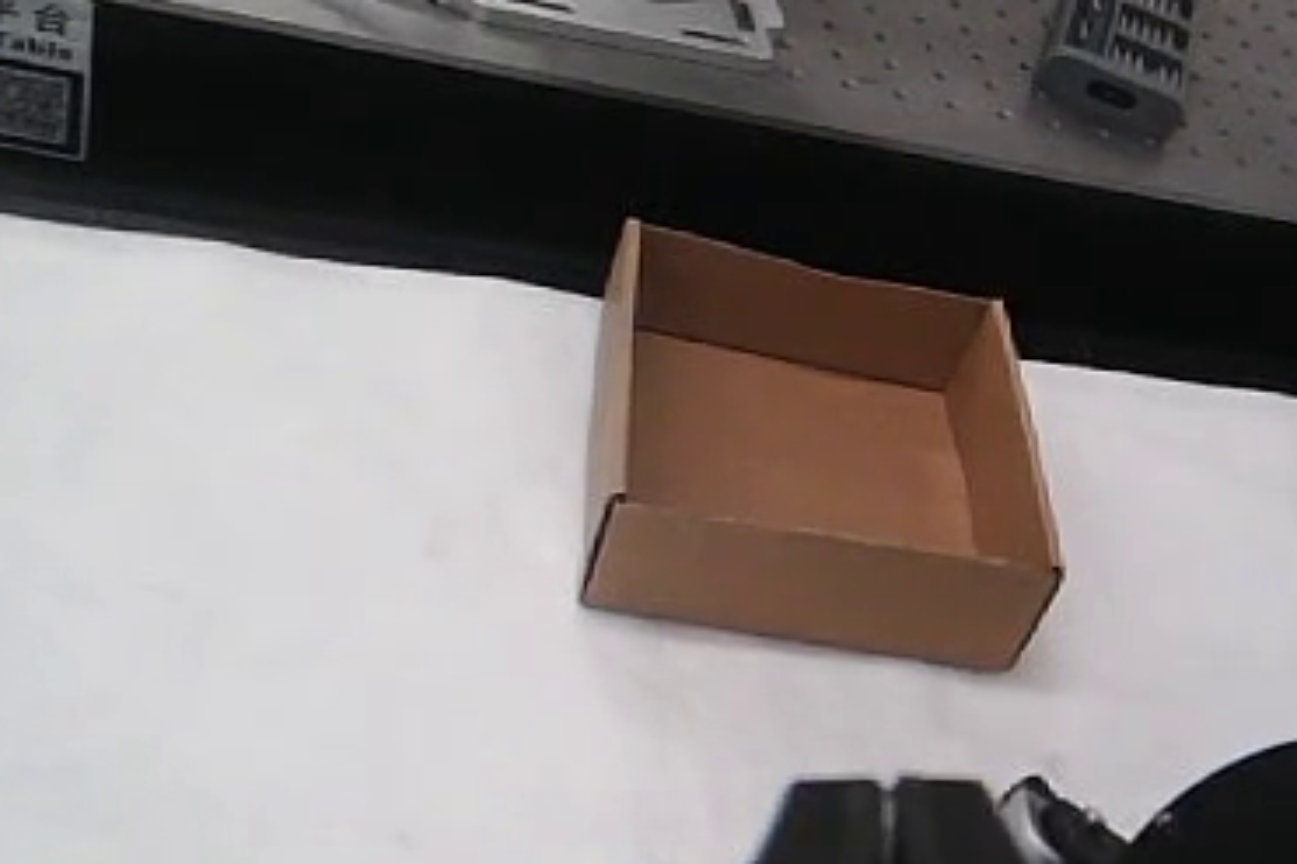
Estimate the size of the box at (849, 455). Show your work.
Real span ~ 15.9 cm
Edges: (591, 411), (1046, 489)
Apparent span = sqrt((1046 - 591)**2 + (489 - 411)**2) = 462 px
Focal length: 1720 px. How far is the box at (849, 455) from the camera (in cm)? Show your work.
Depth = focal length * real span / apparent span = 1720 * 15.9 / 462 = 59.2 cm
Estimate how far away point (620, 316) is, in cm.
61.1
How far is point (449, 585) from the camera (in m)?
0.548
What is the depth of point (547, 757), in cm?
51.1
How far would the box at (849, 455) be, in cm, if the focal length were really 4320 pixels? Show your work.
Depth = focal length * real span / apparent span = 4320 * 15.9 / 462 = 148.7 cm
